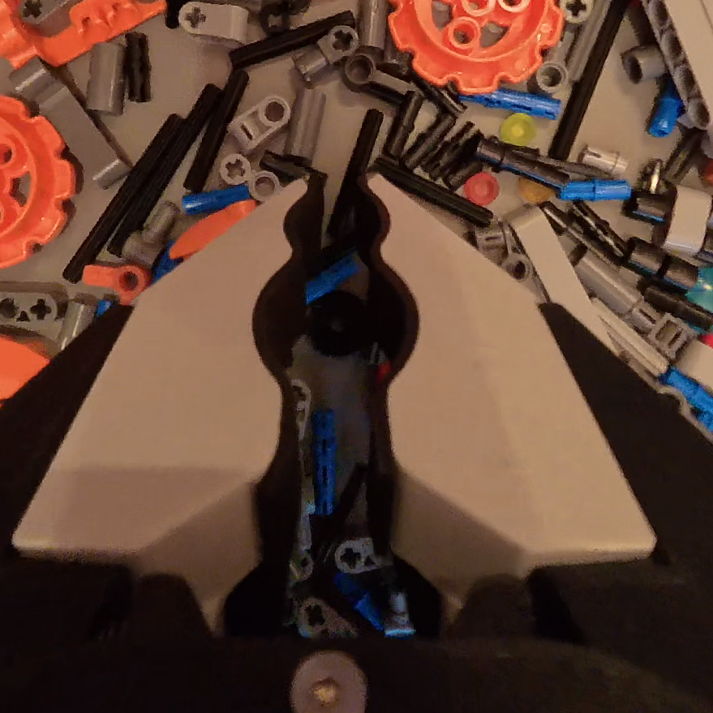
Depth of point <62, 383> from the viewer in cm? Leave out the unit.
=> 8.2
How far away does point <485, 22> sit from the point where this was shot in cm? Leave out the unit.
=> 14.1
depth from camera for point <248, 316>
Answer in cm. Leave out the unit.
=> 9.2
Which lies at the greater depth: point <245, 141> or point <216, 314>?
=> point <245, 141>
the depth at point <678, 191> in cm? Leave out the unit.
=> 14.9
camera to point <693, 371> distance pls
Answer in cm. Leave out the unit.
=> 15.5
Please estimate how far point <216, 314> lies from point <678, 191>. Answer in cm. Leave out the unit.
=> 11.5
